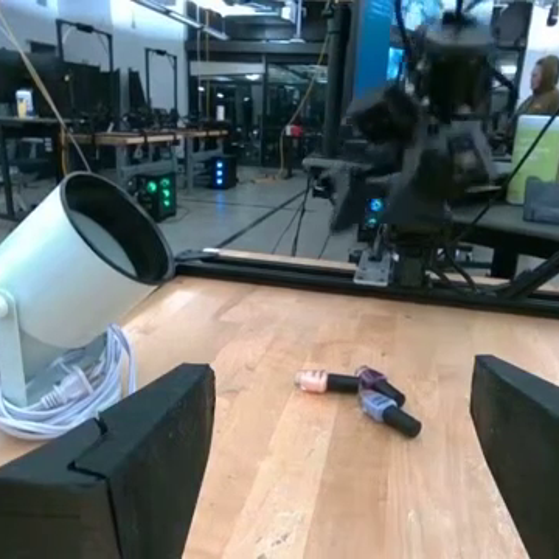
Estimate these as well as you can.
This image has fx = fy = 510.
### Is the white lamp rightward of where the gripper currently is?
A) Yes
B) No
B

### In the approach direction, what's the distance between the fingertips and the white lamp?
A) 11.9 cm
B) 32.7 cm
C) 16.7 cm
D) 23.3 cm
D

